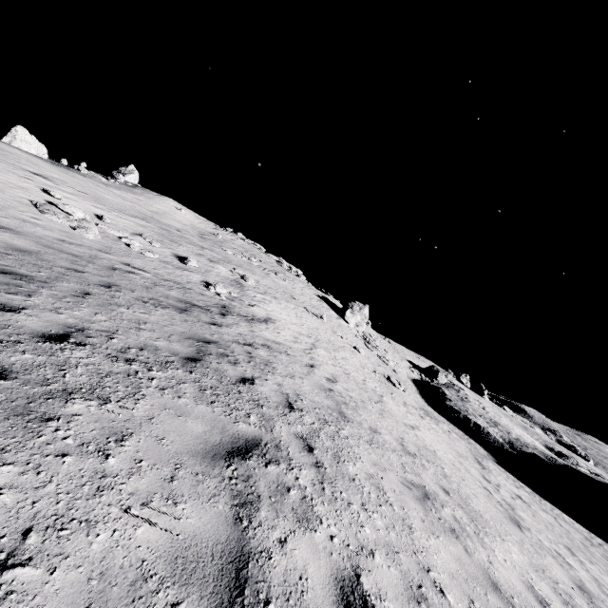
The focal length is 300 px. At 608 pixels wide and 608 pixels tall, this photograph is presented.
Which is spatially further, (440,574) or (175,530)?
(440,574)

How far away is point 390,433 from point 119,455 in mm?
7851

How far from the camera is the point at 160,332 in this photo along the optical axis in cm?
665

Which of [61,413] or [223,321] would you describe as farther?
[223,321]

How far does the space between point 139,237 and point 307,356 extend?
37.4 feet

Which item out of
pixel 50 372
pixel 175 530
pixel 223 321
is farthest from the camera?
pixel 223 321

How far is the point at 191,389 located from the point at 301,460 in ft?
6.68

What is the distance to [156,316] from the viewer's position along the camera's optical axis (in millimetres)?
7664

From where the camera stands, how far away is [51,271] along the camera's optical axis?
7.20 metres

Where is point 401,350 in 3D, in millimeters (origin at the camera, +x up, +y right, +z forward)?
(-7356, 15545, 48531)

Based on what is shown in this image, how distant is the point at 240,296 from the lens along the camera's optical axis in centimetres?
1769

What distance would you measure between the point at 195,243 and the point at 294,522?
24699mm

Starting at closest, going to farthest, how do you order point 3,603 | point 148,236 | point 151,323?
point 3,603 → point 151,323 → point 148,236

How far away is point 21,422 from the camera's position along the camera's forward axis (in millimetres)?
2754

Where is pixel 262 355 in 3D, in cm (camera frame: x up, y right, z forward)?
(-156, -125, 916)

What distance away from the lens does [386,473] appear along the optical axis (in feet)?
19.3

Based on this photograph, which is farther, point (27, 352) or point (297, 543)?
point (27, 352)

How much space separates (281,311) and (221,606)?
18.5 meters

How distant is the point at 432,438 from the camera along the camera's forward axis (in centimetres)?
1268

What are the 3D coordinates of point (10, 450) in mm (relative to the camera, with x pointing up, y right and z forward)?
(-1184, -2365, 2453)

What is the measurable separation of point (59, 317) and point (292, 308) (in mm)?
18987

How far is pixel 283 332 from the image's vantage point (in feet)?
50.9

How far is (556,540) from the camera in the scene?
9000 millimetres
